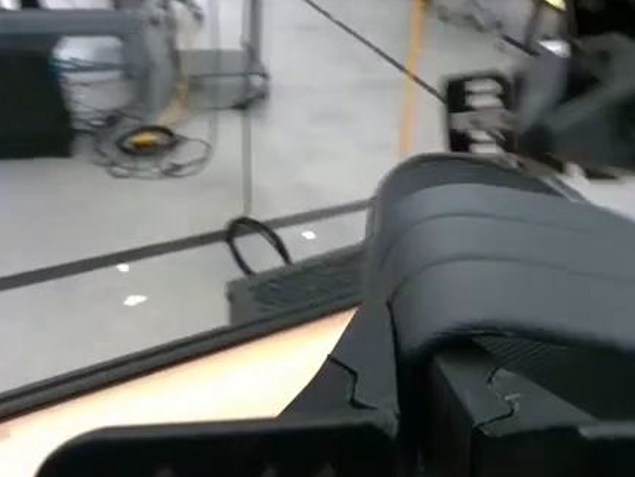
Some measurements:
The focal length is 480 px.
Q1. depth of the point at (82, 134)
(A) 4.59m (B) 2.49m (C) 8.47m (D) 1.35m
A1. B

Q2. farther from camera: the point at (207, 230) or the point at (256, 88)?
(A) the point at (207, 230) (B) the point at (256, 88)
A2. B

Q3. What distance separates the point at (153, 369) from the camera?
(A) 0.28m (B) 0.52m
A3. B

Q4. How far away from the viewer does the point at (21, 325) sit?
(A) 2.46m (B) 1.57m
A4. B

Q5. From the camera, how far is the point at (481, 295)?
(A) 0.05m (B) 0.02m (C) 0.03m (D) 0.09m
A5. D

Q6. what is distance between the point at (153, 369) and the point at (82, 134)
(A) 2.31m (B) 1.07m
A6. A

